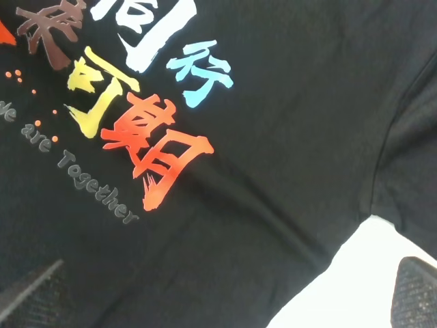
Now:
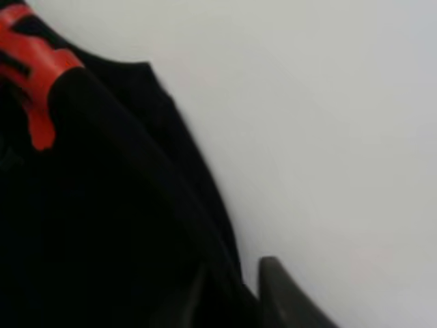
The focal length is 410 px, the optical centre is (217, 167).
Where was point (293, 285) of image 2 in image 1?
on the gripper
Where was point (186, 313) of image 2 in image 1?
on the gripper
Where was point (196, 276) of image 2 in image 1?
on the gripper
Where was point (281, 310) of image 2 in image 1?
on the gripper
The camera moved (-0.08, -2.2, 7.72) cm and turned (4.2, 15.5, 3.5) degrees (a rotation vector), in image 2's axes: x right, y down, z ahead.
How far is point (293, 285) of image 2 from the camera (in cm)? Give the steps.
Same point in image 1: it moves with the camera, so can't triangulate
Depth by eye ≈ 9.8 cm
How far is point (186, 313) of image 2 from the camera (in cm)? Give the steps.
Same point in image 1: it moves with the camera, so can't triangulate
Depth by eye ≈ 8.8 cm
